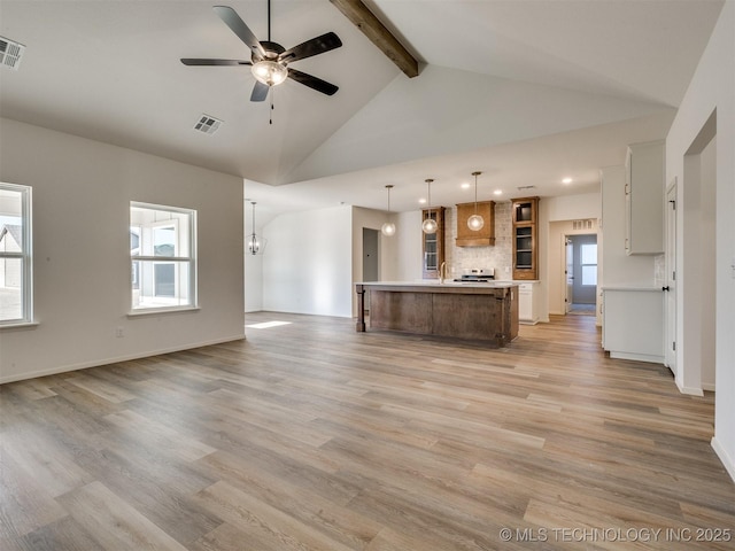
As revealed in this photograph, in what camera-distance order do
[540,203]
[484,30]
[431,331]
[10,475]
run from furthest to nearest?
[540,203] > [431,331] > [484,30] > [10,475]

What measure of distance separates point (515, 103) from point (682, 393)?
3439 millimetres

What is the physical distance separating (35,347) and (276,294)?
6.41 metres

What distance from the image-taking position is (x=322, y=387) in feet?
11.8

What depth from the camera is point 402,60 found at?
436cm

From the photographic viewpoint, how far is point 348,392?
136 inches

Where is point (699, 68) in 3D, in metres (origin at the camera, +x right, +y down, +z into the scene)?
(2.52, -1.57, 2.77)

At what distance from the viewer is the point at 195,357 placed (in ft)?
16.2

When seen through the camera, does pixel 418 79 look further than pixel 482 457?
Yes

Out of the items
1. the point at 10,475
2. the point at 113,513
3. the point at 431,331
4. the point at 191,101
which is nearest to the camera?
the point at 113,513

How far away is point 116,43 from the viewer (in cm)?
338

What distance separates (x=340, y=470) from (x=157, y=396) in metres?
2.20

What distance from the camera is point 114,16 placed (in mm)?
3139

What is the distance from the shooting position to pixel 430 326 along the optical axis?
6078mm

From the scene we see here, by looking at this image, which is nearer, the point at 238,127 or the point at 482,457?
the point at 482,457

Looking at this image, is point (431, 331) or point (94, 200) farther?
point (431, 331)

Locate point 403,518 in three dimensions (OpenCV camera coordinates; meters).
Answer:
(0.17, 1.13, 1.70)

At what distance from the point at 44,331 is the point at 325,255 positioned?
19.4 ft

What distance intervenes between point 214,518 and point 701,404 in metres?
3.80

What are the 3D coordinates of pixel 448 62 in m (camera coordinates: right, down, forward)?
(0.98, -2.57, 4.42)

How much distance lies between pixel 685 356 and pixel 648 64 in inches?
102

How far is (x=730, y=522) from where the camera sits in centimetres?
165

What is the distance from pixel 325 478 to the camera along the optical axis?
6.66 feet
